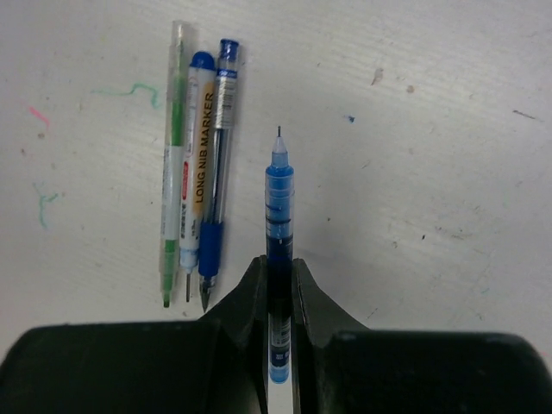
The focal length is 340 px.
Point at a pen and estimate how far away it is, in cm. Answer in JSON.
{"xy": [200, 94], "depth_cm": 14.9}
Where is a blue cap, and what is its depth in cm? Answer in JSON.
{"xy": [202, 60], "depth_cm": 14.4}
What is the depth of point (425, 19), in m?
0.135
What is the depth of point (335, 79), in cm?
14.6
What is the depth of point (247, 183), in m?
0.166
